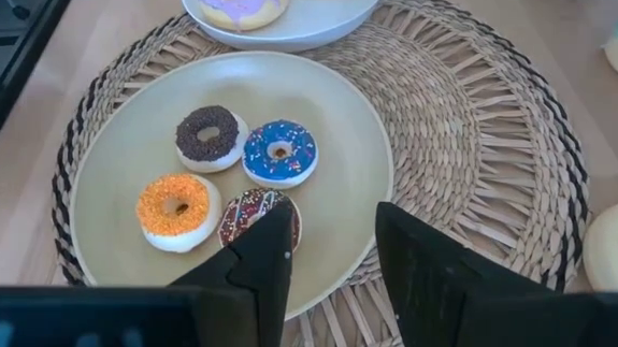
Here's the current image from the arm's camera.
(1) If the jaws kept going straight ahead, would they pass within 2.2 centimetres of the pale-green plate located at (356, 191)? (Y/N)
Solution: N.
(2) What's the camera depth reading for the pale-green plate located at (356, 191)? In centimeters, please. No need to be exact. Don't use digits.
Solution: Twenty-two centimetres.
